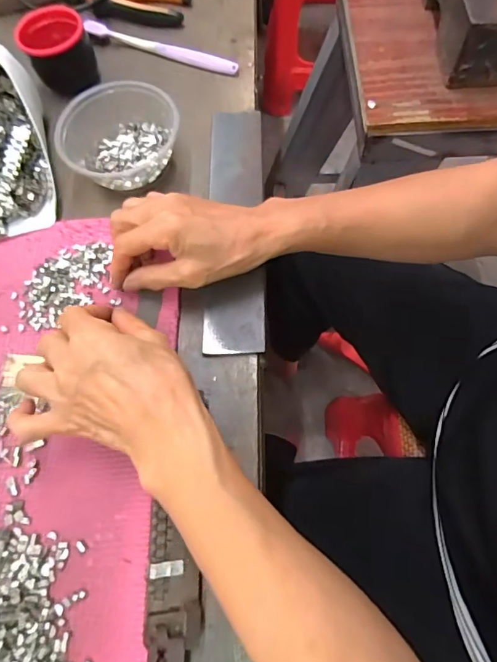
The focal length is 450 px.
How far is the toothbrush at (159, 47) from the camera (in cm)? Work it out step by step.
Edges: (83, 26), (238, 71)
True size across the view ~ 17.9 cm
Apparent size = sqrt((238 - 83)**2 + (71 - 26)**2) = 161 px
Depth = focal length * true size / apparent size = 450 * 17.9 / 161 = 50.0 cm
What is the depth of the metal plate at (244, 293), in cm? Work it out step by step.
Edges: (234, 113), (232, 355)
True size across the view ~ 21.7 cm
Apparent size = sqrt((234 - 232)**2 + (355 - 113)**2) = 242 px
Depth = focal length * true size / apparent size = 450 * 21.7 / 242 = 40.4 cm
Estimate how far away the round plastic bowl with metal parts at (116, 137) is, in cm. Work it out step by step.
Edges: (53, 136), (177, 136)
True size across the view ~ 11.5 cm
Apparent size = 177 - 53 = 124 px
Depth = focal length * true size / apparent size = 450 * 11.5 / 124 = 41.7 cm
